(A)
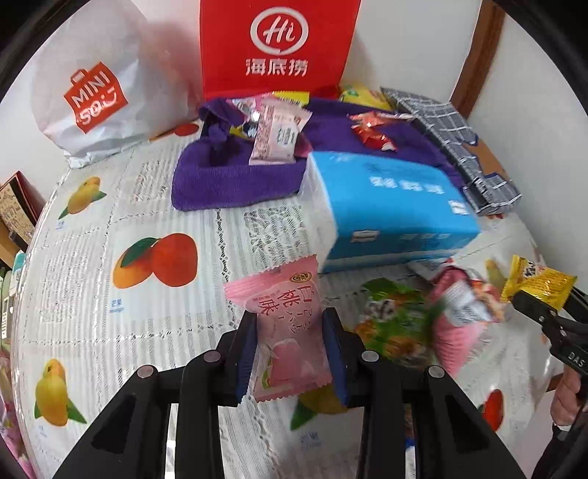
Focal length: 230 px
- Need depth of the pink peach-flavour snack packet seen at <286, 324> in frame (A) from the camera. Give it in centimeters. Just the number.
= 11.2
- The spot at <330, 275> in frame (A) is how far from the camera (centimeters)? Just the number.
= 17.5
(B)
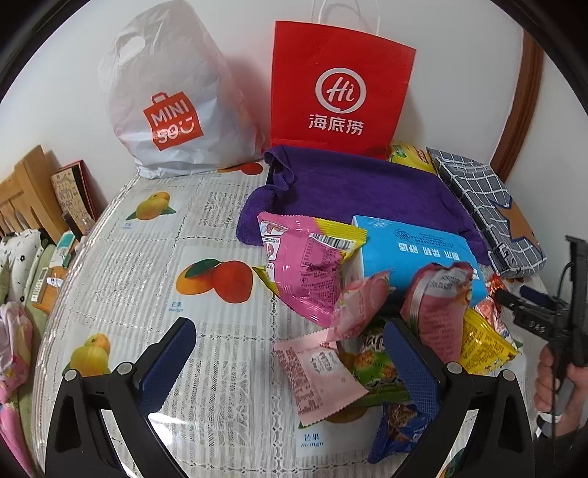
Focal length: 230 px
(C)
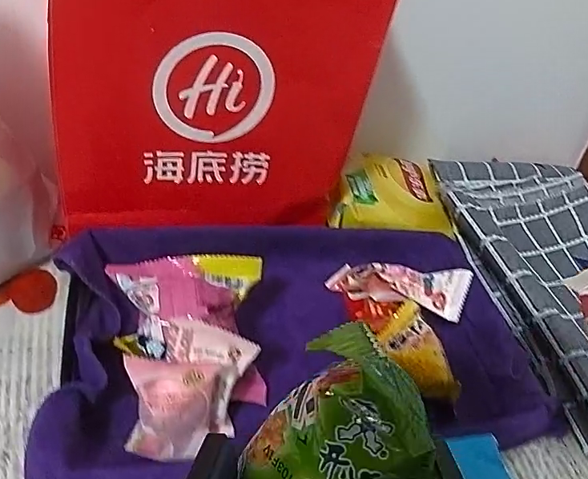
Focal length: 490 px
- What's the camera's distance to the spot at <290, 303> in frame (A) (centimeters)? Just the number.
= 11.1
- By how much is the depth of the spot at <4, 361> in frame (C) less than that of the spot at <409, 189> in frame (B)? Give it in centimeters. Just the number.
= 7.5
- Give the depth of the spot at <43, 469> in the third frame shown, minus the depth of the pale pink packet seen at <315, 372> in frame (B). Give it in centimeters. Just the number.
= 6.6
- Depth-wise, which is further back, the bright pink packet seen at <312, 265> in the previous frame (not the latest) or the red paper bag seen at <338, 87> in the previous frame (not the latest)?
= red paper bag
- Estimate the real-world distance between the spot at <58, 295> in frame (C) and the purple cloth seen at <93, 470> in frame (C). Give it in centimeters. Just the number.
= 17.6
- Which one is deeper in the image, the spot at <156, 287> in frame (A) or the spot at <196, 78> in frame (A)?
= spot at <196, 78> in frame (A)
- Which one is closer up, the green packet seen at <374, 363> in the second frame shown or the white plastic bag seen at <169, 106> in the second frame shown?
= green packet
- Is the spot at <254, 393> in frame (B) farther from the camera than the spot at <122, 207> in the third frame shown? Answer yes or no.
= No
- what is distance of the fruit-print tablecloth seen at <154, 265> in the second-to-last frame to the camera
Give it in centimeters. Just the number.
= 22.8
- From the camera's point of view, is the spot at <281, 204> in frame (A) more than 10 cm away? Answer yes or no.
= Yes
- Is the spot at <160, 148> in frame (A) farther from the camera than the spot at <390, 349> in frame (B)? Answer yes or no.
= Yes
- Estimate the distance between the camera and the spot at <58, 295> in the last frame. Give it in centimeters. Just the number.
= 35.8
